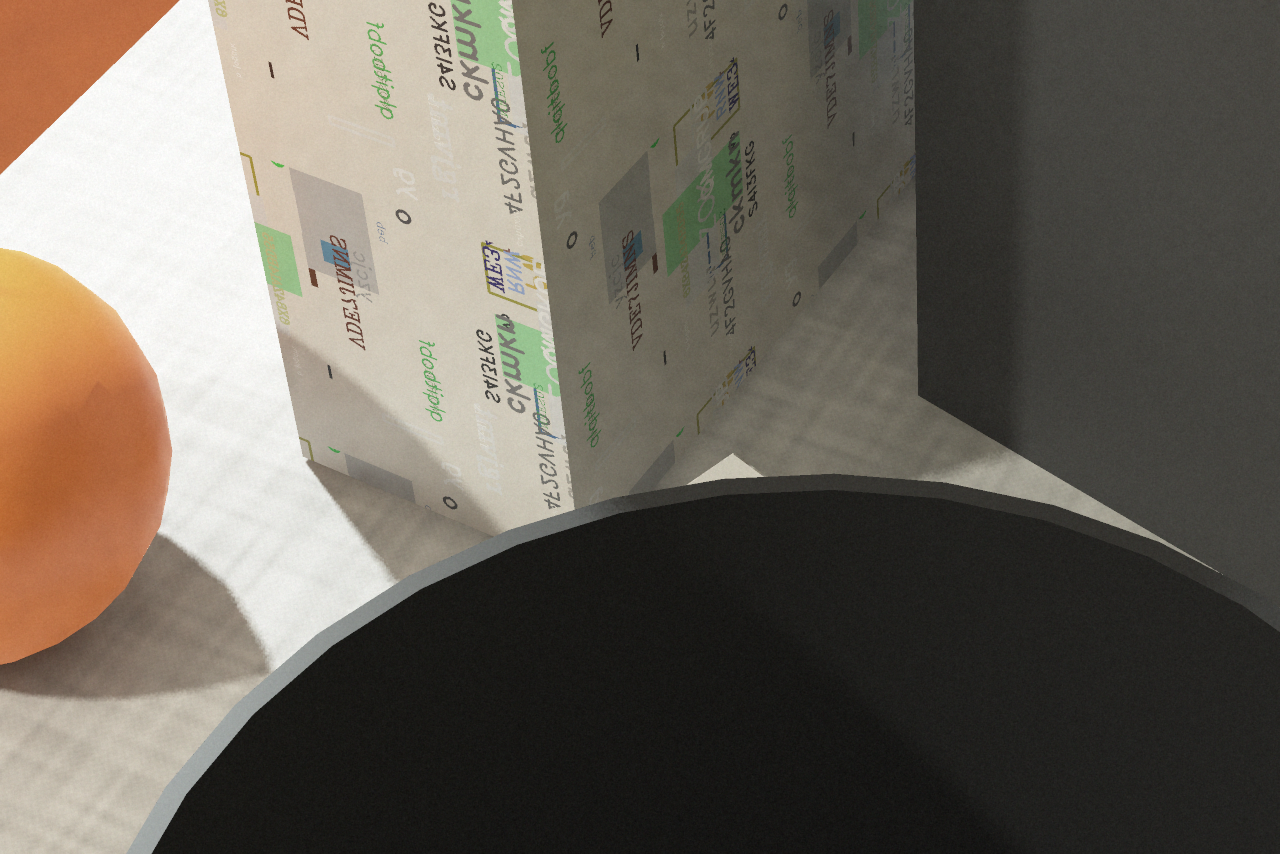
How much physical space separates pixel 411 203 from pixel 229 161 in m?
0.138

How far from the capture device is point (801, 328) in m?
0.576

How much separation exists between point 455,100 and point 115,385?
7.8cm

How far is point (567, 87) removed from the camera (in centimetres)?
47.2

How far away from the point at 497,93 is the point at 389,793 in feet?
0.355

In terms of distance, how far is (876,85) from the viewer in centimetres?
57.3

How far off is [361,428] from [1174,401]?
5.51 inches

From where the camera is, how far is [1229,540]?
0.519 metres

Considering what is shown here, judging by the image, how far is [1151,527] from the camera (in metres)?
0.532

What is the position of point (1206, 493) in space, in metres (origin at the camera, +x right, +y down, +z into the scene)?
(0.094, 0.011, 0.516)

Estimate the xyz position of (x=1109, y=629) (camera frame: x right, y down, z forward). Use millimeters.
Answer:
(62, 27, 414)

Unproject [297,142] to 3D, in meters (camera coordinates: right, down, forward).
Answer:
(-0.055, -0.046, 0.500)

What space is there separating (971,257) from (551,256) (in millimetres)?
81

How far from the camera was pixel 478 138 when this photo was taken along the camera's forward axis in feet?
1.555

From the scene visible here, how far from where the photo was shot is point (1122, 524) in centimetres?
53.5

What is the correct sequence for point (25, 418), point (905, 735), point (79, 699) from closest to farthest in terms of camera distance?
point (905, 735)
point (25, 418)
point (79, 699)

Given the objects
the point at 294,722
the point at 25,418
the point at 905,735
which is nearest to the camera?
the point at 294,722

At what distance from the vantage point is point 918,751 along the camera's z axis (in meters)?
0.447

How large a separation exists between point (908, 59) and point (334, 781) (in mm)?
223

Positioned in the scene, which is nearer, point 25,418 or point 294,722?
point 294,722

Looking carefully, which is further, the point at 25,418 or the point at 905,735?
the point at 25,418

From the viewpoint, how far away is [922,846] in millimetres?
461
